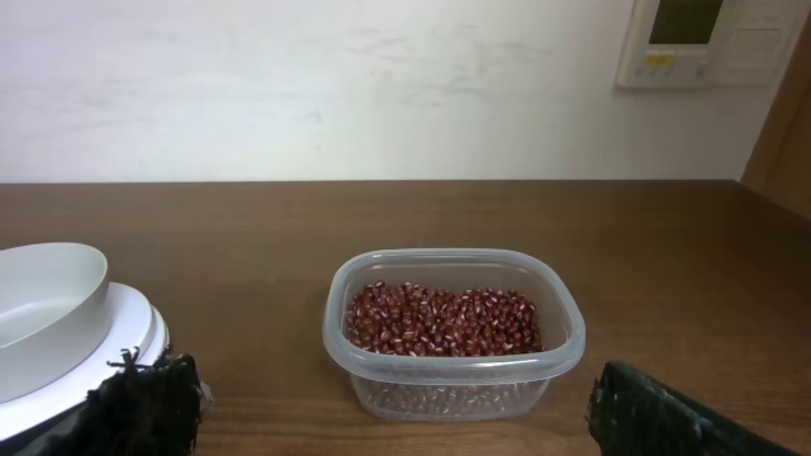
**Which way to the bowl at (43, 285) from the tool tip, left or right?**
With the gripper as reference, the bowl at (43, 285) sits to the left.

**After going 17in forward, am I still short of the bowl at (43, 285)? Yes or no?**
No

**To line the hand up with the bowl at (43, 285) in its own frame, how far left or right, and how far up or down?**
In the gripper's frame, pointing the fingers straight at the bowl at (43, 285) calls for a shift of 10.5in to the left and 3.7in down.

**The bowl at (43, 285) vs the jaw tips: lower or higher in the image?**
In the image, the bowl at (43, 285) appears higher than the jaw tips.

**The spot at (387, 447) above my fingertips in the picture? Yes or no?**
No.

